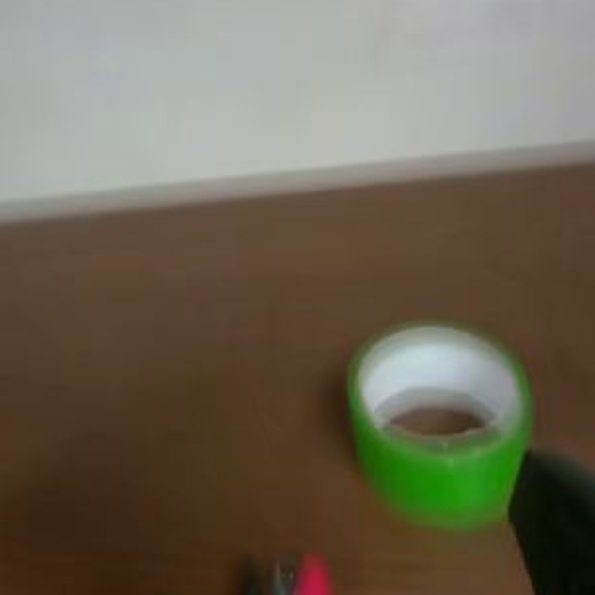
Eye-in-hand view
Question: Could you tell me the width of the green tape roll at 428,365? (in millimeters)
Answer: Close to 82 millimeters.

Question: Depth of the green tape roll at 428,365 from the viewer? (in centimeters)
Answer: The green tape roll at 428,365 sits about 37.7 centimeters away.

